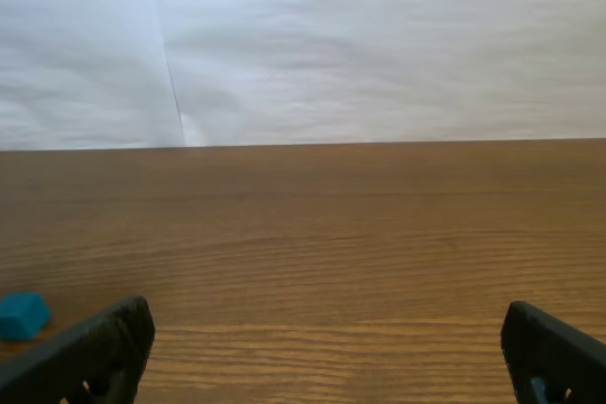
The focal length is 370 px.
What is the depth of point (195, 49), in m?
0.552
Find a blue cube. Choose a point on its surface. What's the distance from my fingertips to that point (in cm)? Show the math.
Where the fingertips would meet: pixel (326, 319), depth ≈ 9.9 cm
Blue cube: pixel (18, 317), depth ≈ 29.1 cm
Forward = object depth − fingertip depth = 29.1 − 9.9 = 19.2 cm
Right of the fingertips ≈ -24.5 cm
Down from the fingertips ≈ 5.8 cm
Total distance = √(forward² + right² + down²) = √(19.2² + (-24.5)² + 5.8²) = 31.7 cm
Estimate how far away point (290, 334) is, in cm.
30.5
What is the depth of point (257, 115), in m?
0.610
